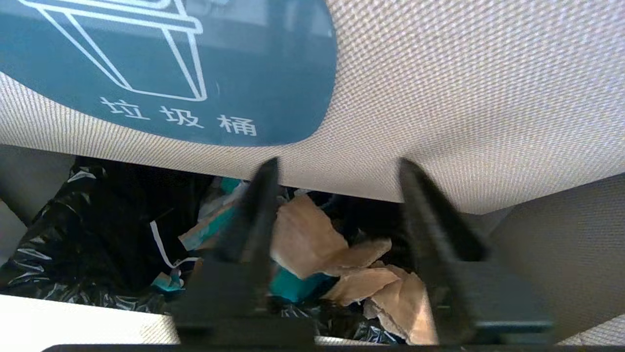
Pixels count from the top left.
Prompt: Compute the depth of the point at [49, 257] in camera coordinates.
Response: 18.3cm

